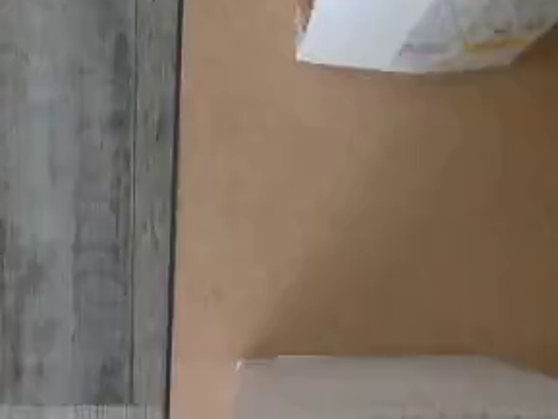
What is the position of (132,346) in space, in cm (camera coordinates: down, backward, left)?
(4.6, -38.8, 4.9)

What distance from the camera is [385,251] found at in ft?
1.04

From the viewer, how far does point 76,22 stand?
396 millimetres

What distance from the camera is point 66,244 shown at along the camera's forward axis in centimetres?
39.0

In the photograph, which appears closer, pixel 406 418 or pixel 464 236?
pixel 406 418

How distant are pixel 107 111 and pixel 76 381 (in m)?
0.09

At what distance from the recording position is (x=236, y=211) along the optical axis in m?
0.32

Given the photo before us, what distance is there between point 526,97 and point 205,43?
0.09 meters

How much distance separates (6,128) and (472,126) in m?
0.16

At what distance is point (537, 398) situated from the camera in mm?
188

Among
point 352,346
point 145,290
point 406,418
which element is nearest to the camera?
point 406,418

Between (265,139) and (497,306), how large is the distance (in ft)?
0.25

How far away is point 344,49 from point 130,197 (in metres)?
0.12

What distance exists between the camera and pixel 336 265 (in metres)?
0.32

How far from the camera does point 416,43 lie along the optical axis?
0.925 ft

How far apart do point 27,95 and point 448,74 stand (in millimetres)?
150

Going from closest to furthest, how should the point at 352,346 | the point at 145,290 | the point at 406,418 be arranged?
the point at 406,418, the point at 352,346, the point at 145,290

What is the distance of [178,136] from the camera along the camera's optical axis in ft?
1.07

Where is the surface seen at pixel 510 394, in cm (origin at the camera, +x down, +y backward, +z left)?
(3.1, -19.7, -3.9)

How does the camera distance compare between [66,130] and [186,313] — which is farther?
[66,130]

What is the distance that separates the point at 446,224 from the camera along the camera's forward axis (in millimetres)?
319

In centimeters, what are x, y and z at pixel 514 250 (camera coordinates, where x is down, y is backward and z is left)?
(1.1, -31.9, -6.3)

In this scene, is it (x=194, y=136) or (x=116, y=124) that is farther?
(x=116, y=124)
